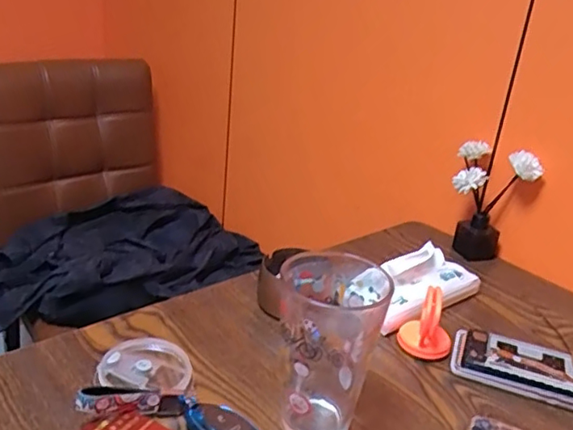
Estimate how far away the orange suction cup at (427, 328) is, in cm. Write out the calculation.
Edges: (430, 286), (430, 360)
Physical size ~ 7.8 cm
Apparent size = 360 - 286 = 74 px
Focal length ~ 570 px
Depth = focal length * physical size / apparent size = 570 * 7.8 / 74 = 60.1 cm
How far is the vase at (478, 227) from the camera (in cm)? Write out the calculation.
Edges: (483, 141), (483, 260)
Physical size ~ 16.5 cm
Apparent size = 260 - 141 = 119 px
Depth = focal length * physical size / apparent size = 570 * 16.5 / 119 = 79.0 cm
